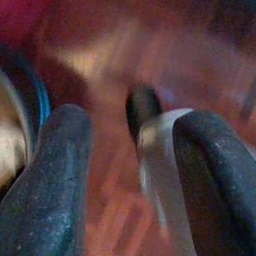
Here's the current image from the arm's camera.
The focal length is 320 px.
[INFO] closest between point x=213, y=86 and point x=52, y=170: point x=52, y=170
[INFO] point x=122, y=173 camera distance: 670 mm
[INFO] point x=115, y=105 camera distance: 650 mm
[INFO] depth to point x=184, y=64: 640 mm
